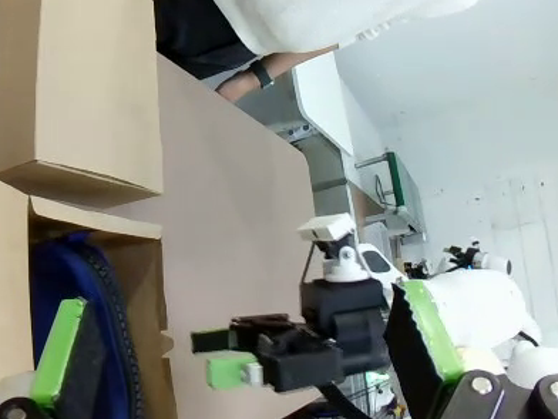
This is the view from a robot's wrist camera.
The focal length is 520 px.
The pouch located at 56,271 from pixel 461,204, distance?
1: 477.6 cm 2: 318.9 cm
2
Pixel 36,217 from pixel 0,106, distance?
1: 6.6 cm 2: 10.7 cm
2
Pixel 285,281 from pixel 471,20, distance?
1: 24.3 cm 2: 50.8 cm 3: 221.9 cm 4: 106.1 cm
3
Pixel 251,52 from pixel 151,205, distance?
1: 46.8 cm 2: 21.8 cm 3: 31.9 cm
1
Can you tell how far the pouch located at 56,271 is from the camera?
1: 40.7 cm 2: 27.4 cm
1
